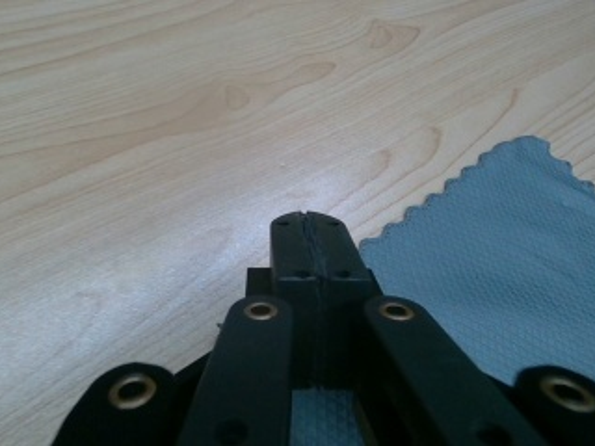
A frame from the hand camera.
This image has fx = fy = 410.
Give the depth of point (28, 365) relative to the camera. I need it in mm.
115 mm
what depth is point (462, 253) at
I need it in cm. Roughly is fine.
17 cm
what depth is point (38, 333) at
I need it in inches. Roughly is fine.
5 in
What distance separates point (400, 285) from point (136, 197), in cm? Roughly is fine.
11 cm
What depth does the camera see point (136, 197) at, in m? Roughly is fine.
0.15 m
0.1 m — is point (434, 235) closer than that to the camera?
no
